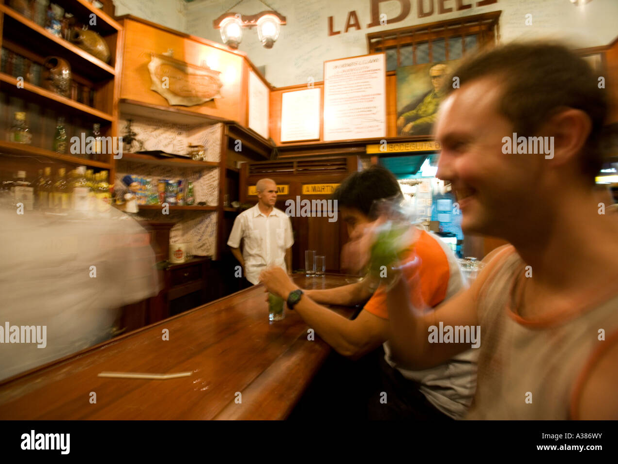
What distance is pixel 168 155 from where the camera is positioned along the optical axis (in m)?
3.13

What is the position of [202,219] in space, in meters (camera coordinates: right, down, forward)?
(-1.38, -0.16, 3.56)

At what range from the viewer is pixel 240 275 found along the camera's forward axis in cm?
375

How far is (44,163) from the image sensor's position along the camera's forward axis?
2175 millimetres

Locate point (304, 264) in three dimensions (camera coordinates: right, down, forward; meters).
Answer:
(-0.06, 0.46, 3.86)

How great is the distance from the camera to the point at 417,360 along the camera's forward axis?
39.6 inches

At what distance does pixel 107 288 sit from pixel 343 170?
301cm

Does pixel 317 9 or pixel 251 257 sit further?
pixel 317 9

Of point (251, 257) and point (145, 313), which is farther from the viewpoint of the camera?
point (251, 257)

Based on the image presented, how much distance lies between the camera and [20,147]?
6.43ft

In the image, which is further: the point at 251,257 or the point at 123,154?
the point at 251,257

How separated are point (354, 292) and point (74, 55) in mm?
2983

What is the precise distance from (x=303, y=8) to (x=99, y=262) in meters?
5.47

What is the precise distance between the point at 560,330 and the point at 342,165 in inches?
132

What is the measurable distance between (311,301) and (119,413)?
757mm

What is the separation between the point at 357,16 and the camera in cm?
450

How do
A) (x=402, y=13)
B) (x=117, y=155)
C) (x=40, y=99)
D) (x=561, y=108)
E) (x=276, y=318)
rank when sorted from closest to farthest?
(x=561, y=108)
(x=276, y=318)
(x=40, y=99)
(x=117, y=155)
(x=402, y=13)

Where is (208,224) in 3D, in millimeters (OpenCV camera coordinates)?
(-1294, -93, 3531)

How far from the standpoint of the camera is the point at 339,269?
12.1 feet

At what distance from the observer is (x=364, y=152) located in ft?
12.9

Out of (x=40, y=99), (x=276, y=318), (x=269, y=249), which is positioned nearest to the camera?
(x=276, y=318)

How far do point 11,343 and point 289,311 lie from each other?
1.06 meters

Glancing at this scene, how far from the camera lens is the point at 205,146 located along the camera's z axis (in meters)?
3.52
